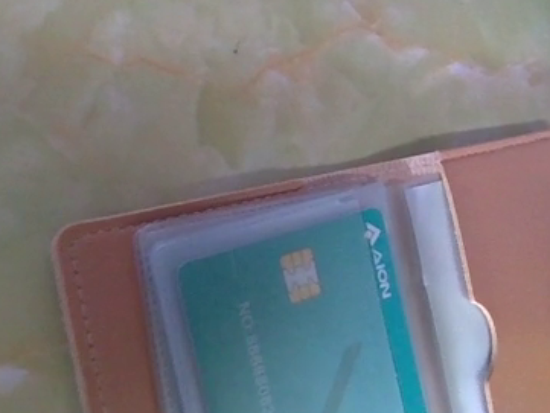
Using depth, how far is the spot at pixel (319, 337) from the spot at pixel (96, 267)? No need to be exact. ~0.05 m.
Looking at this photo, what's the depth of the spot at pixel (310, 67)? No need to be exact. ~0.15 m.
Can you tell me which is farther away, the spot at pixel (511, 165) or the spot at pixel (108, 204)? The spot at pixel (511, 165).
